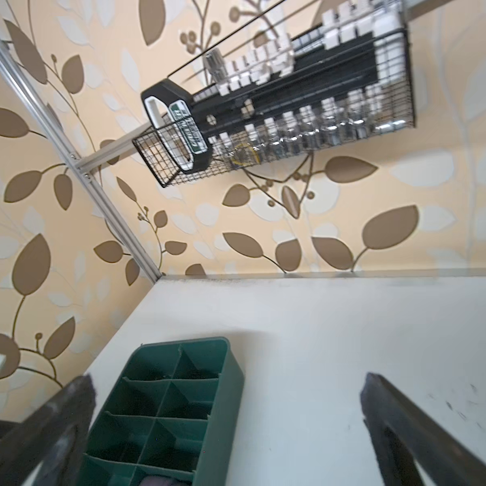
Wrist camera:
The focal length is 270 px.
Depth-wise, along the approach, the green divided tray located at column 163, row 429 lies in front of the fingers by 20 cm.
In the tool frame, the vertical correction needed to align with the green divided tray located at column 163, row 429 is 37 cm down.
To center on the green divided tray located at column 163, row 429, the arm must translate left.
